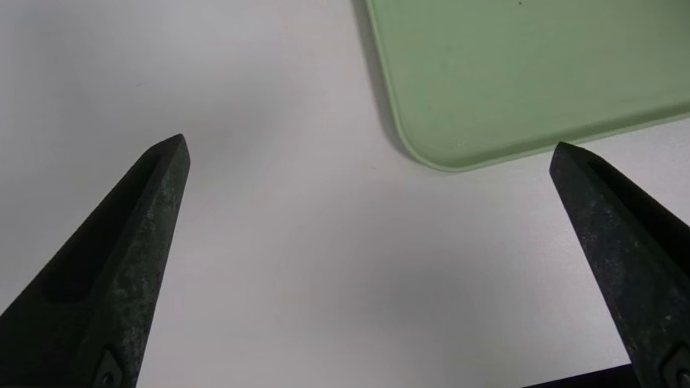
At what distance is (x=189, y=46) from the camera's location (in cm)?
28.7

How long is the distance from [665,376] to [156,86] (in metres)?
0.282

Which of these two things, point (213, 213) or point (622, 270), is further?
point (213, 213)

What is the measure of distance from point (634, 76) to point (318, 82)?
0.186 m

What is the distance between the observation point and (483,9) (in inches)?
11.15

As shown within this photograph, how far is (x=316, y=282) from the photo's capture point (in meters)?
0.303

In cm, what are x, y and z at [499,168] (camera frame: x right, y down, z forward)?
(9.2, -1.5, 29.5)

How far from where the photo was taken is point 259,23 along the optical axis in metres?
0.286

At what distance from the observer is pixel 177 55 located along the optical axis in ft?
0.945

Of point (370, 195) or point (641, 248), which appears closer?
point (641, 248)

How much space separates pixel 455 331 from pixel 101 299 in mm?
263

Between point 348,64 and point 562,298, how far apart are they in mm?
192

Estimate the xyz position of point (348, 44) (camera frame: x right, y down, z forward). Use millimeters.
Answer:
(2, -89, 287)

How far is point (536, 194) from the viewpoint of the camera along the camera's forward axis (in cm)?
29.7

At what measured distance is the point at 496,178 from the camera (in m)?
0.296

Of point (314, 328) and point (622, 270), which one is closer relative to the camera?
point (622, 270)

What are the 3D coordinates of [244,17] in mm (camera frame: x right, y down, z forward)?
(-60, -106, 285)

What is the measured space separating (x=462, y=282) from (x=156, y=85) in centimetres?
22.1

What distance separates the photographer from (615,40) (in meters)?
0.285

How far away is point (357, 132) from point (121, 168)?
146 millimetres

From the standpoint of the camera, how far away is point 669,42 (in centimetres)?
28.5
